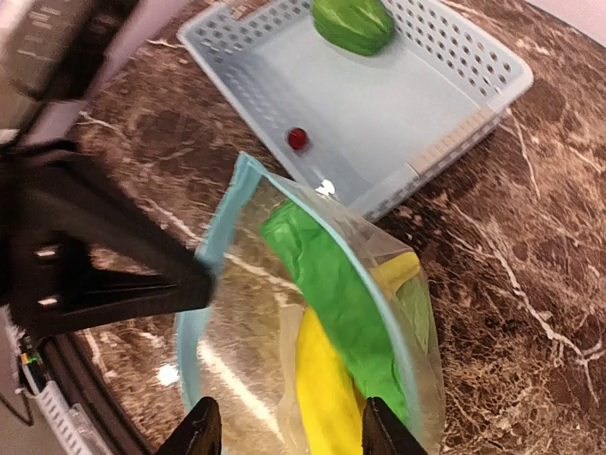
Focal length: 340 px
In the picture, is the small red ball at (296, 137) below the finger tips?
No.
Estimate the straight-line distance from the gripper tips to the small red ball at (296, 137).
0.265 m.
